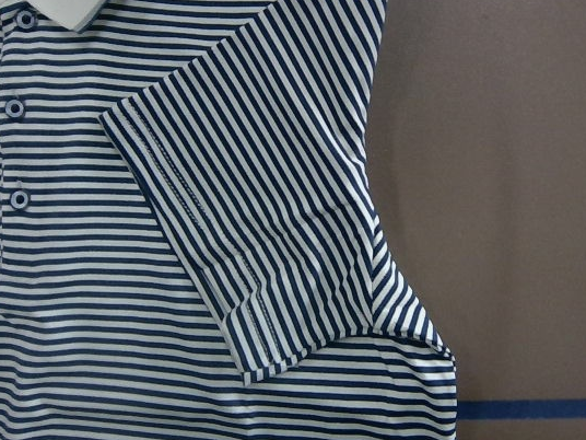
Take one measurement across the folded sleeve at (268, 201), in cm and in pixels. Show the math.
Physical span ≈ 18.3 cm
Edges: (247, 23), (288, 370)
Span in pixels = √((288 - 247)² + (370 - 23)²) = 349 px
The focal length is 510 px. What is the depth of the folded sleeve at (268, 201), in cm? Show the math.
Distance = focal length × physical span / span in pixels = 510 × 18.3 / 349 = 26.7 cm
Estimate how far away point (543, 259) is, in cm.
25.8
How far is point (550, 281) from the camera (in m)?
0.258
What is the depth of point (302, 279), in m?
0.259
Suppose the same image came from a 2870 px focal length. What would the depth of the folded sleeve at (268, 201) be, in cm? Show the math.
Distance = focal length × physical span / span in pixels = 2870 × 18.3 / 349 = 150.5 cm
